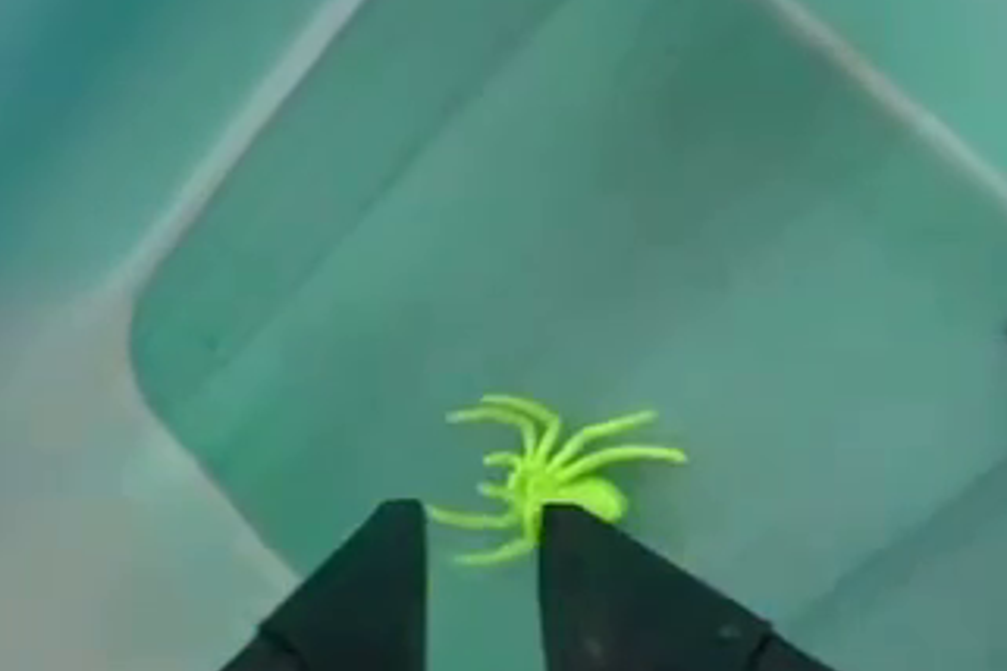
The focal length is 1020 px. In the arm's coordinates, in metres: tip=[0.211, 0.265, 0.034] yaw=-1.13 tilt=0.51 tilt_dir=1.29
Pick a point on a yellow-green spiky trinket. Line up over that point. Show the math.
Yellow-green spiky trinket: at (556, 462)
Going straight down, the gripper lands at: (562, 501)
Offset right in the image ~ -0.001 m
Offset up in the image ~ 0.005 m
Image right, in the arm's axes = (cos(yaw), sin(yaw)) = (cos(-1.13), sin(-1.13)) = (0.427, -0.904)
Image up, in the arm's axes = (-sin(yaw), cos(yaw)) = (0.904, 0.427)
Move = offset right * image right + offset up * image up = -0.001 * (0.427, -0.904) + 0.005 * (0.904, 0.427) = (0.004, 0.003) m
Goal = tip + move = (0.211, 0.265) + (0.004, 0.003) = (0.215, 0.268) m
Distance to move = sqrt(0.004**2 + 0.003**2) = 0.005 m
Already lined up (within 0.02 m)? 0.005 < 0.02, so yes
